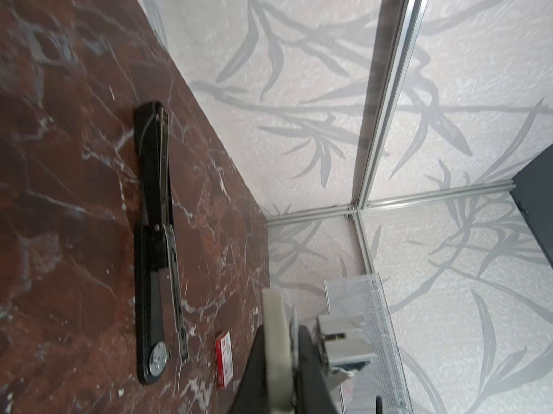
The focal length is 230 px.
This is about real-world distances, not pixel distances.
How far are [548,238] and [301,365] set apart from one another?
45.12 inches

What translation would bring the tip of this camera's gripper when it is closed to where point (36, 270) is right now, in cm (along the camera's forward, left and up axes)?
(7.1, 16.6, 1.0)

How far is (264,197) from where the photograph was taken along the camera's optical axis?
851 millimetres

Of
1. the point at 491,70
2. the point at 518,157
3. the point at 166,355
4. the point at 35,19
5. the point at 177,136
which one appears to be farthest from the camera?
the point at 518,157

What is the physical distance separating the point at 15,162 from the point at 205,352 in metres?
0.315

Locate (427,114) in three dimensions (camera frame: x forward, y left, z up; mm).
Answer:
(559, -372, 213)

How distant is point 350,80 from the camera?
1.553 feet

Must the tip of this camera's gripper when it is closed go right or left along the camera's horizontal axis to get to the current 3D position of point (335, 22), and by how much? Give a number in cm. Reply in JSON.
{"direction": "right", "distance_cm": 9.6}

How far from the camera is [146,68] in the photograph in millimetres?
316

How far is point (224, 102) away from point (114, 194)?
33.5cm

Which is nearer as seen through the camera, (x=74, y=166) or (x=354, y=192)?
(x=74, y=166)

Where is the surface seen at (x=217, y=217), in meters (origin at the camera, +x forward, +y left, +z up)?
(0.476, 0.117, -0.019)

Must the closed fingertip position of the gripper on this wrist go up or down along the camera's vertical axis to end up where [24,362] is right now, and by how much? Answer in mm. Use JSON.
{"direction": "down", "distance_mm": 41}

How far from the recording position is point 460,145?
66.2cm

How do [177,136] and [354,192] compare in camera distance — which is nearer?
[177,136]

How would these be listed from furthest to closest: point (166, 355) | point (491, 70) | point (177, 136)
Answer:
point (491, 70), point (177, 136), point (166, 355)

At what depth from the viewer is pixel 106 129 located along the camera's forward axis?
0.238 metres

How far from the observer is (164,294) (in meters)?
0.251

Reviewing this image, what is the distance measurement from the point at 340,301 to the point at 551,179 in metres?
0.774

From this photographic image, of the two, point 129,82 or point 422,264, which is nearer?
point 129,82

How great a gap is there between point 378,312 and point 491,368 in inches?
14.11

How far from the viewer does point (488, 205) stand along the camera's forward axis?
2.770 ft

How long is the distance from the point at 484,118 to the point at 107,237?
812mm

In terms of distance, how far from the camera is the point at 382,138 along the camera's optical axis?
22.27 inches

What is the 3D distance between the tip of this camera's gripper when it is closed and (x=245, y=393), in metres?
0.034

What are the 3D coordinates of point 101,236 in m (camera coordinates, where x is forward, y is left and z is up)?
(0.217, 0.157, -0.025)

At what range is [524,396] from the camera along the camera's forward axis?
625 millimetres
